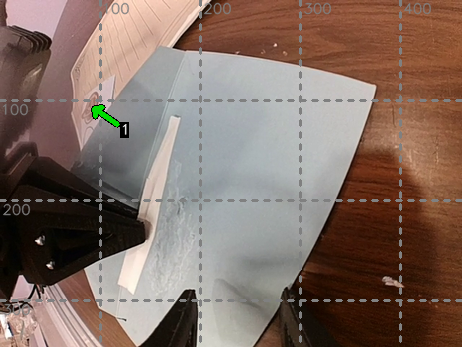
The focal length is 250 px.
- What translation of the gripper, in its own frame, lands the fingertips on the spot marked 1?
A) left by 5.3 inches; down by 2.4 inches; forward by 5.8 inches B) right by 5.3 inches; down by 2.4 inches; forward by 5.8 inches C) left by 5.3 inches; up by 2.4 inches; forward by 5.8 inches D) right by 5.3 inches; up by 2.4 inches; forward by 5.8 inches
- C
